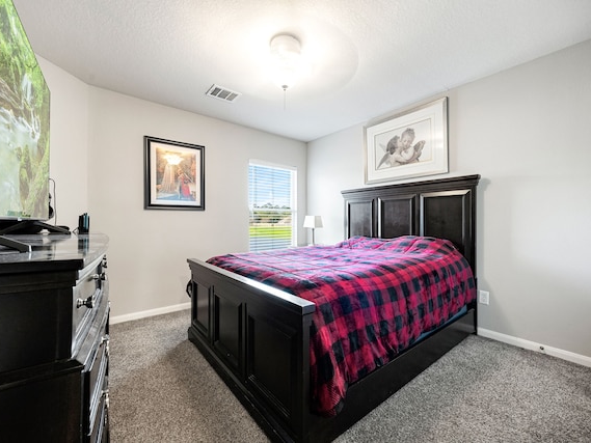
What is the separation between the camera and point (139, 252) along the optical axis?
313 centimetres

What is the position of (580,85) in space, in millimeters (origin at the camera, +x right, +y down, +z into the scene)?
(2319, -1108, 2127)

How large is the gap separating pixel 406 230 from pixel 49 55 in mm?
3875

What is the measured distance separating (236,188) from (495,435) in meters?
3.56

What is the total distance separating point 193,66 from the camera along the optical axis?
2.49m

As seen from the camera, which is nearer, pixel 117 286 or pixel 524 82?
pixel 524 82

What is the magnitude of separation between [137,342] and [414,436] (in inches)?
91.3

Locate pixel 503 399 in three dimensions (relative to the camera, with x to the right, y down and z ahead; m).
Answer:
(1.30, 1.12, 1.65)

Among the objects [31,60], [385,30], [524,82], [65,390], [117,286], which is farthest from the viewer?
[117,286]

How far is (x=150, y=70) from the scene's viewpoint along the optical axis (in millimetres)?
2547

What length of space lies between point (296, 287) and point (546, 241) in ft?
7.68

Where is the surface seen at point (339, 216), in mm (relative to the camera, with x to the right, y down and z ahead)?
(696, -83, 4218)

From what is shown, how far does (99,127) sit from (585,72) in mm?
4533

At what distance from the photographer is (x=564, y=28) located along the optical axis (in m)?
1.99

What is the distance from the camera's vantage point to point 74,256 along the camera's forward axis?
61 centimetres

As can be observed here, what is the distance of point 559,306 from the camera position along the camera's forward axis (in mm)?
2205

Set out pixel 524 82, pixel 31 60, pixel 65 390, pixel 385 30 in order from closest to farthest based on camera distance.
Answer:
1. pixel 65 390
2. pixel 31 60
3. pixel 385 30
4. pixel 524 82

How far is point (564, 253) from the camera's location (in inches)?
86.0

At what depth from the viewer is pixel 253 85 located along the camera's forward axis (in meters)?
2.82

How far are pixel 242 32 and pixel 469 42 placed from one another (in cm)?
182

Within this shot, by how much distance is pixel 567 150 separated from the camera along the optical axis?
7.14 ft

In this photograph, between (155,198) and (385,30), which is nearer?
(385,30)

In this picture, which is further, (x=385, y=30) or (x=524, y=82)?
(x=524, y=82)
